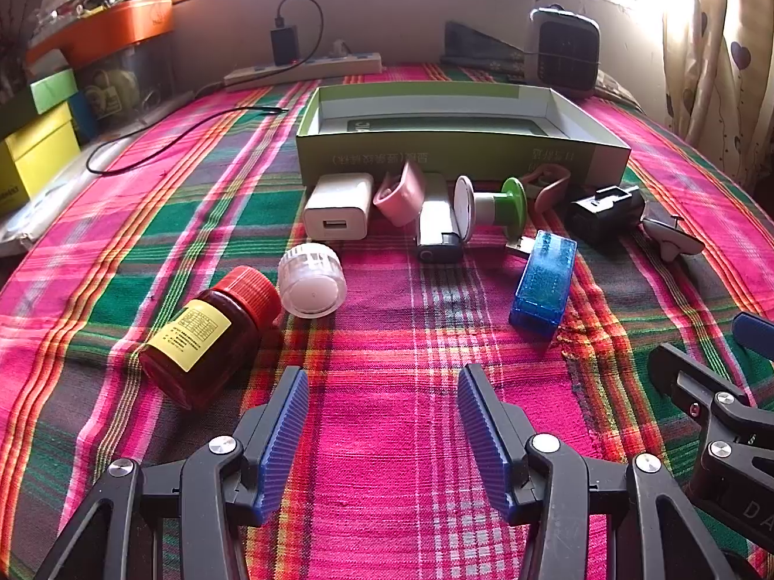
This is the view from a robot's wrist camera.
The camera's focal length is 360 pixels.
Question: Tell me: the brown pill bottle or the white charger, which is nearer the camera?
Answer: brown pill bottle

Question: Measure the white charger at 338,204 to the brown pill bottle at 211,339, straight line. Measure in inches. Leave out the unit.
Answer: 3.7

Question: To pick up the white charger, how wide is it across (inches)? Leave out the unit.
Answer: 1.3

